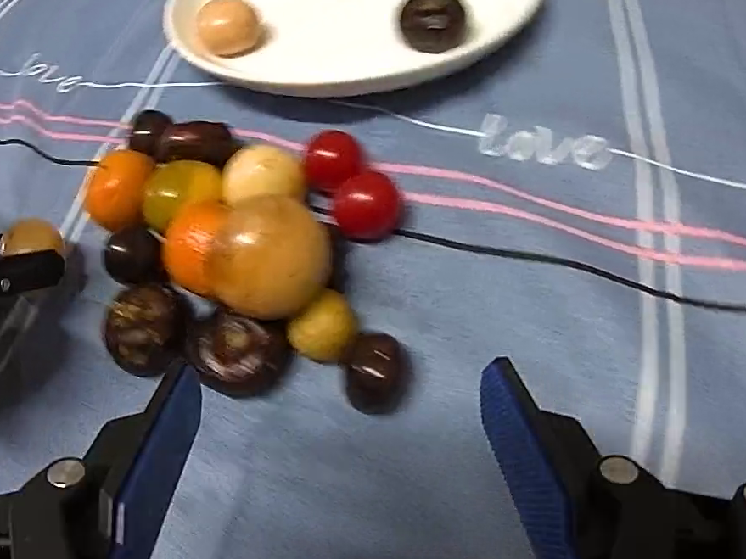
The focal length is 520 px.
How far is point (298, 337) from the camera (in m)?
0.200
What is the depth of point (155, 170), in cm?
25.7
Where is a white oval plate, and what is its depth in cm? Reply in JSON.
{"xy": [324, 47], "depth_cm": 31.3}
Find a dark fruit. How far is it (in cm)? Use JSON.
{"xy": [239, 356], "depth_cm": 19.8}
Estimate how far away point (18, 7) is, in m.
0.458
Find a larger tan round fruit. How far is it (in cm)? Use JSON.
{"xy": [272, 253], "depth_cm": 17.8}
